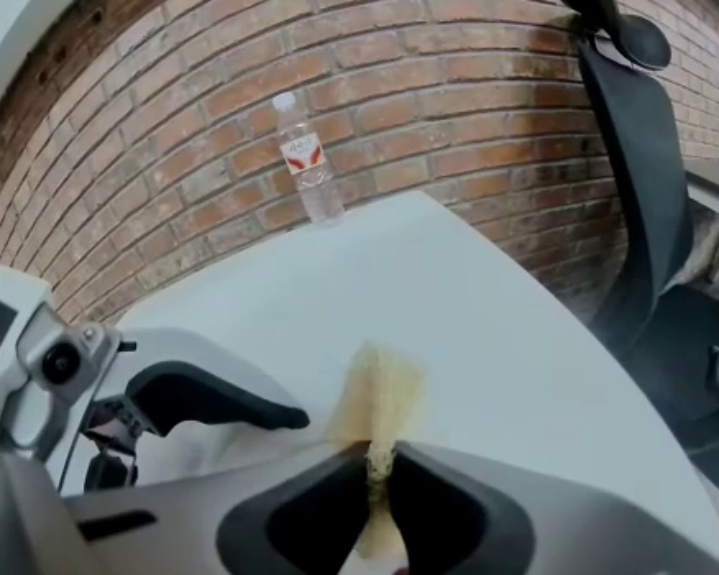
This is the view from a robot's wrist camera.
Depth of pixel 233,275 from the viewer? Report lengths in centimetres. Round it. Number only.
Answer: 42
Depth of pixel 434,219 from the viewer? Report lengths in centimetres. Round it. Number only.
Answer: 34
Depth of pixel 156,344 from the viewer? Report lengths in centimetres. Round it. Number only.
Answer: 11
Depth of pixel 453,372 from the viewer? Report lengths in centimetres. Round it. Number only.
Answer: 14
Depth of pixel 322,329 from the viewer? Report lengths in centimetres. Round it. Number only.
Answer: 22
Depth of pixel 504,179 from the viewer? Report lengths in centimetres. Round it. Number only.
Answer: 48
